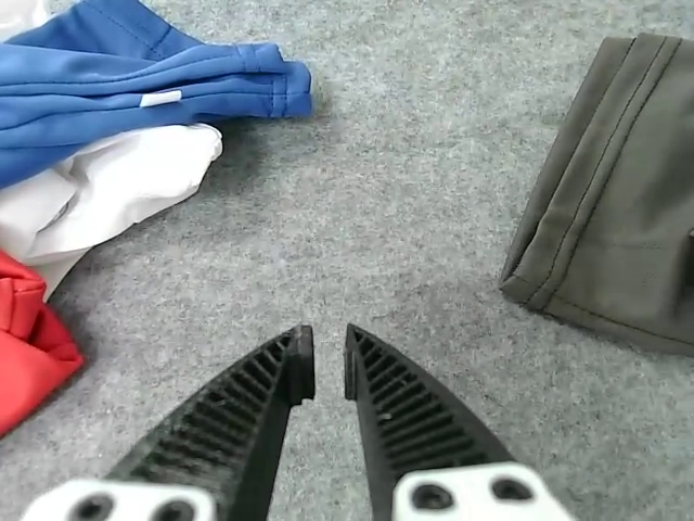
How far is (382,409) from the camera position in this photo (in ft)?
0.32

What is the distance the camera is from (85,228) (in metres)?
0.22

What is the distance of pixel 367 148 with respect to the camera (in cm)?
23.7

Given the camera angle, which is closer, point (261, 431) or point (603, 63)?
point (261, 431)

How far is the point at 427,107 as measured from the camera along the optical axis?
0.24 m

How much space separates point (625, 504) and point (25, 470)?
0.750 feet

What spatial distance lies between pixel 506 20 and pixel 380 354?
8.54 inches

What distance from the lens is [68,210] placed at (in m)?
0.22

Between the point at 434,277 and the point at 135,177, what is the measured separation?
0.13m

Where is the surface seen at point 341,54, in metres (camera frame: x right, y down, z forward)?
(0.003, -0.105, 0.258)

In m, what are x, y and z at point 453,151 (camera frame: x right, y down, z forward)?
(0.056, -0.049, 0.233)

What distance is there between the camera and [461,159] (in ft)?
0.76

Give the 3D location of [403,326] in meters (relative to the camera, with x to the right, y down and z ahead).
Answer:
(0.029, 0.029, 0.205)

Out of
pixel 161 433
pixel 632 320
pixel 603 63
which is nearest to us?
pixel 161 433

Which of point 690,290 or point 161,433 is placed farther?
point 690,290

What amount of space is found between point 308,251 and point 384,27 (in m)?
0.13

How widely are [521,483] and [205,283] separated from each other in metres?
0.17

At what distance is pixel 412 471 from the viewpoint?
0.08 m

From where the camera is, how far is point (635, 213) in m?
0.21

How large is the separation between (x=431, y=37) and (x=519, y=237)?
4.67 inches

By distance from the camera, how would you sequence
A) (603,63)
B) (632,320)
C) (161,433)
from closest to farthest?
(161,433), (632,320), (603,63)

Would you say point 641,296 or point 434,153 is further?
point 434,153

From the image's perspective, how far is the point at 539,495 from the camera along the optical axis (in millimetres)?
73
